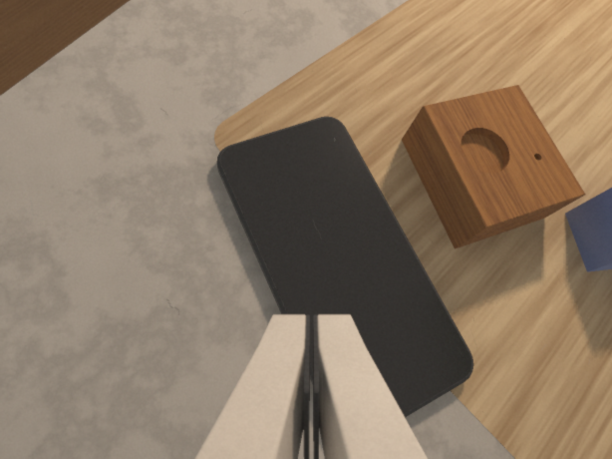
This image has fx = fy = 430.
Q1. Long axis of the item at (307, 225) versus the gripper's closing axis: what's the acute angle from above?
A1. 64 degrees

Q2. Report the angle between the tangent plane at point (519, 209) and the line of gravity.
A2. 89 degrees

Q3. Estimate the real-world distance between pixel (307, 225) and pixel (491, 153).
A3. 105 millimetres

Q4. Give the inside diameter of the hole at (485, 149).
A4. 27 millimetres

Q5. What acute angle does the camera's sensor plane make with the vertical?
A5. 68 degrees

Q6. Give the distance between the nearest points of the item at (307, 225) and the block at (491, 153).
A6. 25 millimetres

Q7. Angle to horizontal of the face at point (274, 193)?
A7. 0 degrees

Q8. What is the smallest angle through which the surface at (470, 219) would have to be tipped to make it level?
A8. 90 degrees

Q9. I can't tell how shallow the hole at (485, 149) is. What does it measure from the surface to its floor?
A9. 6 millimetres

